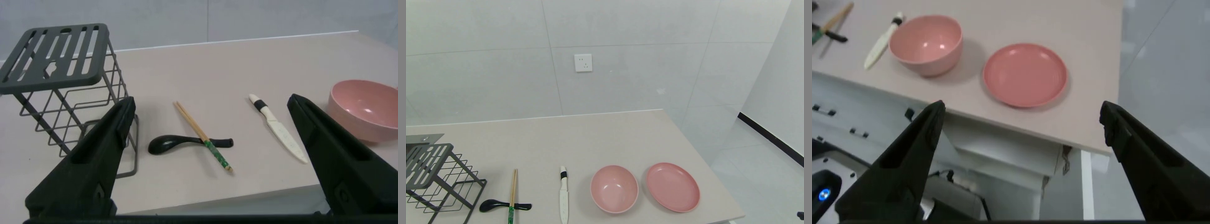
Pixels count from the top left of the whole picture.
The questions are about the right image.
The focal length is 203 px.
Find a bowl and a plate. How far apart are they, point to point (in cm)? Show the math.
Bowl: at (926, 42), depth ~ 45.9 cm
Plate: at (1024, 74), depth ~ 43.7 cm
Difference across the image ~ 23.4 cm
Depth difference = 45.9 - 43.7 = 2.2 cm
Distance = sqrt(difference across the image**2 + depth difference**2) = sqrt(23.4**2 + 2.2**2) = 23.5 cm
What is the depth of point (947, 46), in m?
0.453
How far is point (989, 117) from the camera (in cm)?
39.0
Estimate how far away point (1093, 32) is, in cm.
48.8
